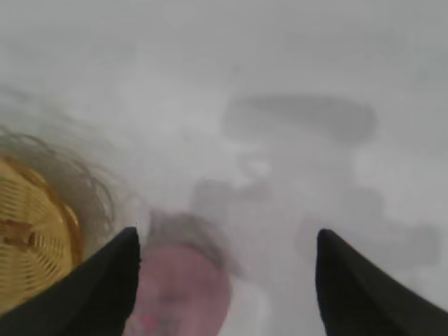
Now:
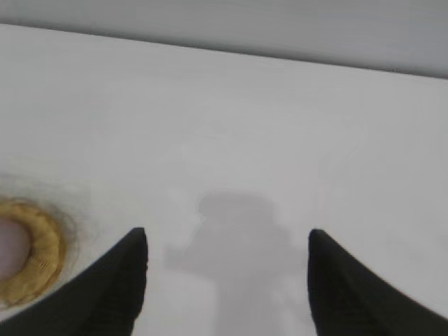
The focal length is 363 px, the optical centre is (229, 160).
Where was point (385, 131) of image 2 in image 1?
out of view
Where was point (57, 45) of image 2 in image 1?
out of view
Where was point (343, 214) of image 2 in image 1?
out of view
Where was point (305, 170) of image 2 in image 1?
out of view
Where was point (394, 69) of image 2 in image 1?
out of view
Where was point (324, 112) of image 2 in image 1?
out of view
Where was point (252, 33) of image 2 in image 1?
out of view
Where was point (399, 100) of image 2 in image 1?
out of view
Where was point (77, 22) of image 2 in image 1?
out of view
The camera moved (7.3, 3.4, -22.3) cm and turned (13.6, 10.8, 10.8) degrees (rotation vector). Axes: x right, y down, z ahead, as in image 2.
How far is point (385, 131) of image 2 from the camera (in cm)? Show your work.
In image 1: out of view, so can't triangulate
Depth by eye ≈ 47.7 cm
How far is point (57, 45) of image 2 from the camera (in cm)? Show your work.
In image 1: out of view, so can't triangulate
Depth by eye ≈ 49.6 cm
